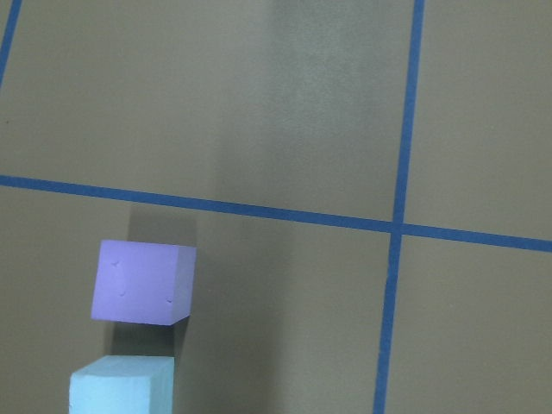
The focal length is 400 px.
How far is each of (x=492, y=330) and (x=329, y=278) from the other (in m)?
0.15

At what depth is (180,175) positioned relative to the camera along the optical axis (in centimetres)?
37.3

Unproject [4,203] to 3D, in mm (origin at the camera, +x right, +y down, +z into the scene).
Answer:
(-256, -2, 374)

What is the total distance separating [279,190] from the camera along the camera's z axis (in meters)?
0.37

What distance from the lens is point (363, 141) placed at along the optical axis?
373mm

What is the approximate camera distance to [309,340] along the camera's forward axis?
1.151 ft

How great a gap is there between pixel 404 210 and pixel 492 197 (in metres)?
0.08

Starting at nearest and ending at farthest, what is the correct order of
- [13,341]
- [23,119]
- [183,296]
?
[183,296] → [13,341] → [23,119]

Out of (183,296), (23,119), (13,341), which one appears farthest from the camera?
(23,119)

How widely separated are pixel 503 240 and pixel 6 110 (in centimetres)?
48.4

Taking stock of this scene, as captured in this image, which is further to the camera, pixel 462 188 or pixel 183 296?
pixel 462 188

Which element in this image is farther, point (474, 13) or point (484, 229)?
point (474, 13)

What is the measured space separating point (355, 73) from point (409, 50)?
2.24 inches

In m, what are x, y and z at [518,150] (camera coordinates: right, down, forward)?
(0.224, -0.051, 0.367)

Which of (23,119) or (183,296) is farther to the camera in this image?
(23,119)

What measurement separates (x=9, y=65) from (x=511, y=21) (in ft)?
1.62

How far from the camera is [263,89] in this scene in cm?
38.2

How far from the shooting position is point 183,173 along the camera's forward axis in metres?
0.37

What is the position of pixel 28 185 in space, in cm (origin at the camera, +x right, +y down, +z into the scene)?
(-23.4, -1.9, 37.5)

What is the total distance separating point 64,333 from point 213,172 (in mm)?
197

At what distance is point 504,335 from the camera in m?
0.35

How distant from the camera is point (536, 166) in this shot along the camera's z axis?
36.5 centimetres

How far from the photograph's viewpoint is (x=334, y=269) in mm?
358
